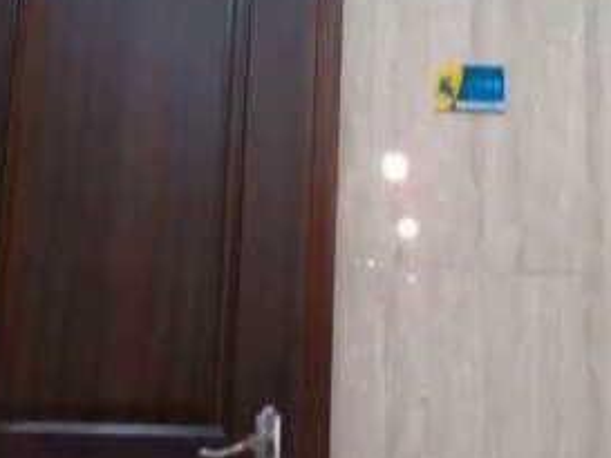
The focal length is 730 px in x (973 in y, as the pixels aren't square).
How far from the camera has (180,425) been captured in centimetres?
122.1

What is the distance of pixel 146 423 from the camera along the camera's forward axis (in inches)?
48.39

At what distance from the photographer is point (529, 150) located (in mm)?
1155

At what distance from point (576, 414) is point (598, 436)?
0.146ft

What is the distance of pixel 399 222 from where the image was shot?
3.780 feet

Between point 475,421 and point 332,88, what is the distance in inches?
17.96

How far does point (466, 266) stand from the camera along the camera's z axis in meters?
1.13

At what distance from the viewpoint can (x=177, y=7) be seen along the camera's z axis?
134.5 centimetres

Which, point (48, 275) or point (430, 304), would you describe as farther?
point (48, 275)

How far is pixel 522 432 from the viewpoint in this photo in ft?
3.56

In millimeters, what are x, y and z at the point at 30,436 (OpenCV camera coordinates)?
(-430, 251, 1252)

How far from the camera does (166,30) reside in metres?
1.34

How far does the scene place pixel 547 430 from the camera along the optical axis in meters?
1.08

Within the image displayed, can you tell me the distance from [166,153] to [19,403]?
38.2 centimetres

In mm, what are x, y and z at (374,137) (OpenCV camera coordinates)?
(114, -111, 1178)

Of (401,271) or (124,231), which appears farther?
(124,231)

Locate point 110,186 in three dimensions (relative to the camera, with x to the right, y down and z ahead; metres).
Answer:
(-0.318, -0.052, 1.306)

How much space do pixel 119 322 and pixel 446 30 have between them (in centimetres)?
64.9

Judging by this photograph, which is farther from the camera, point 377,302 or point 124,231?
point 124,231

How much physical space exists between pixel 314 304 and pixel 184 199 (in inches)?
11.50

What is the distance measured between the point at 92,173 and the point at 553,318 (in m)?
0.79
